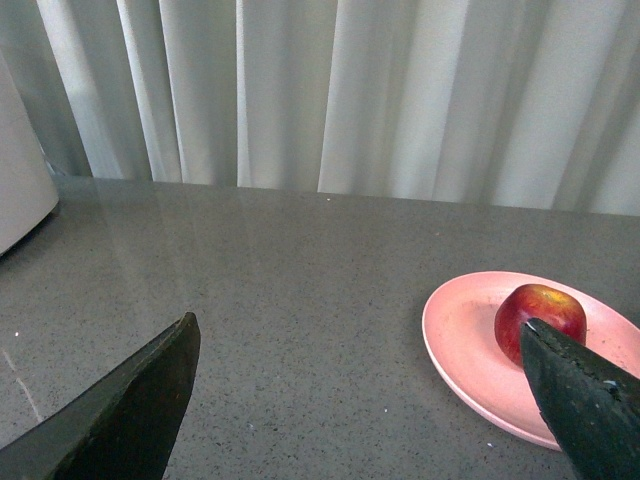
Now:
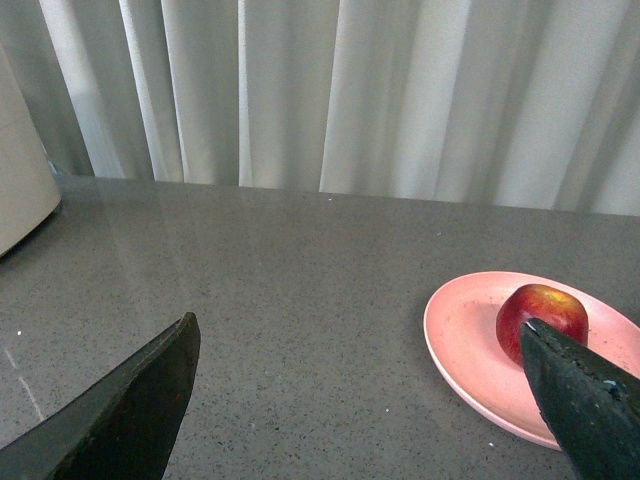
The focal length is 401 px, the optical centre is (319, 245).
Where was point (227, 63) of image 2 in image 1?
[225, 63]
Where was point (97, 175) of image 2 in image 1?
[95, 176]
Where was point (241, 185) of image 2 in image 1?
[239, 185]
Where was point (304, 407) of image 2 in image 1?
[302, 408]
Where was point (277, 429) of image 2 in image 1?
[275, 430]
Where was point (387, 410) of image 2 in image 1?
[386, 410]
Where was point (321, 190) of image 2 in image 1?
[319, 190]
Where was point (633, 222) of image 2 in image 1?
[631, 222]
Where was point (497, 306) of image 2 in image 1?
[495, 306]
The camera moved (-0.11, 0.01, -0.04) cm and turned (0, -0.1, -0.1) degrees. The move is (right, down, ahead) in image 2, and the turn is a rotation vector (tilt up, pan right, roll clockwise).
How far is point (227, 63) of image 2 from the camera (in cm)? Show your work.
Match in image 1: (225, 63)
Lens distortion: small
Corrected for the turn = (225, 63) rotated by (0, 0.1, 0.1) degrees = (226, 63)
Disparity in x = 226 − 227 = -1 px, too small to triangulate
Estimated depth ≈ 65.8 cm
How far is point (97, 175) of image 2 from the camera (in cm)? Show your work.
Match in image 1: (95, 176)
Lens distortion: small
Corrected for the turn = (95, 176) rotated by (0, 0.1, 0.1) degrees = (96, 176)
Disparity in x = 96 − 97 = -1 px, too small to triangulate
Estimated depth ≈ 81.9 cm
